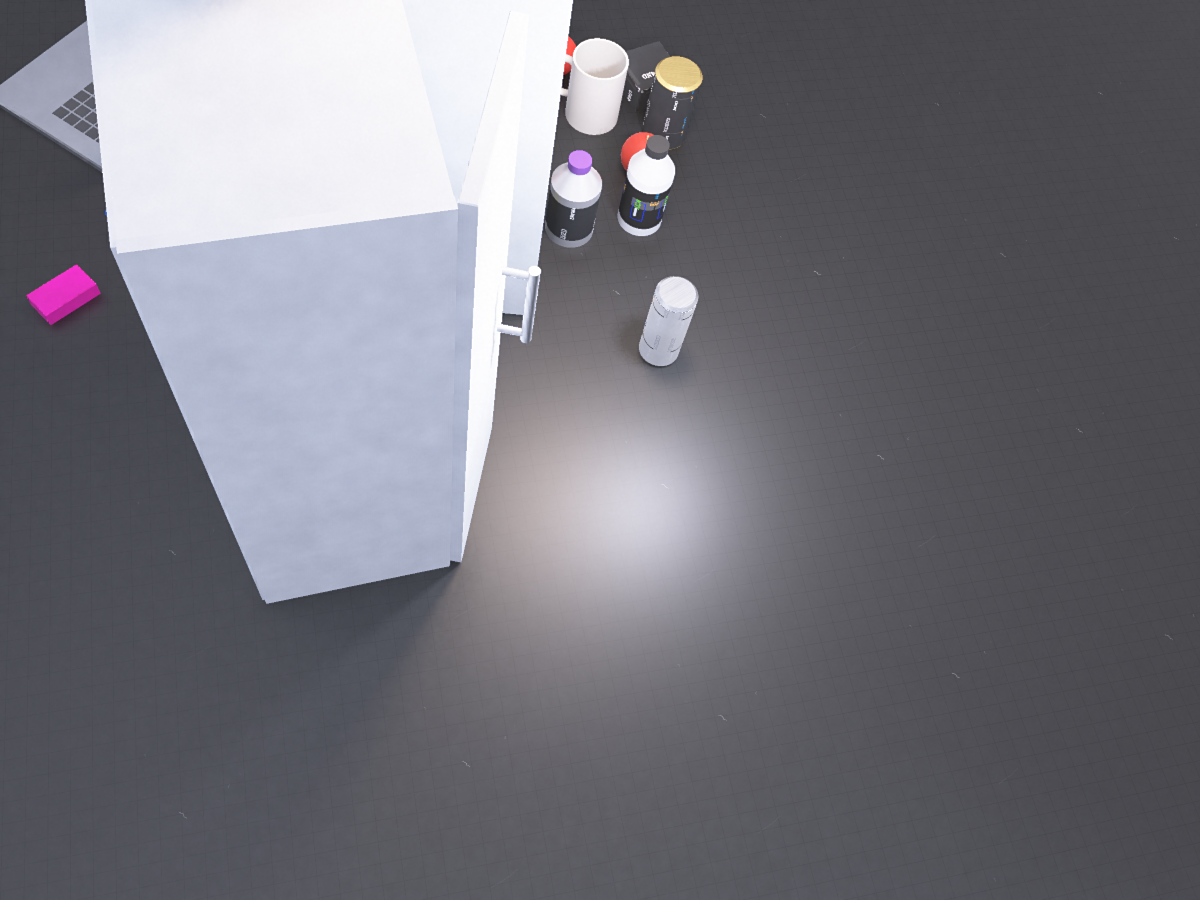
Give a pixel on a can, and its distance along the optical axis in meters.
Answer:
(668, 320), 1.347 meters

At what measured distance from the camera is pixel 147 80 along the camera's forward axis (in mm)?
727

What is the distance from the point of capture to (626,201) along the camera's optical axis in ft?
4.904

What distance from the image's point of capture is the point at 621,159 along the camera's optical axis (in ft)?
5.124

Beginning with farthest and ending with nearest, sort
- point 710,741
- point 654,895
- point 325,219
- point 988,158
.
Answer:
point 988,158 → point 710,741 → point 654,895 → point 325,219

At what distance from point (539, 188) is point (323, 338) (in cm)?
49.2

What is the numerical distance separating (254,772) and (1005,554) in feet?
3.030

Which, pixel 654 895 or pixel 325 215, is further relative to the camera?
pixel 654 895

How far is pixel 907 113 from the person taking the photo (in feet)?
5.617

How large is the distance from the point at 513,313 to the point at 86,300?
531mm

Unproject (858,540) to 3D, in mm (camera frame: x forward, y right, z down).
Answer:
(1369, 320, 112)

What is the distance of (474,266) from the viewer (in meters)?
0.774

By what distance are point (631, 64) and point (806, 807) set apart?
3.471 feet

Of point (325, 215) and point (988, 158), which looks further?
point (988, 158)

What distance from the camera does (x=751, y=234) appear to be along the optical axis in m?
1.565

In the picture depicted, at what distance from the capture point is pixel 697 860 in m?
1.174

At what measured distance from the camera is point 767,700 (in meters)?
1.263

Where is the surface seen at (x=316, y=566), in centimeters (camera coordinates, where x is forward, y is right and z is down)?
(118.0, -30.3, 12.4)
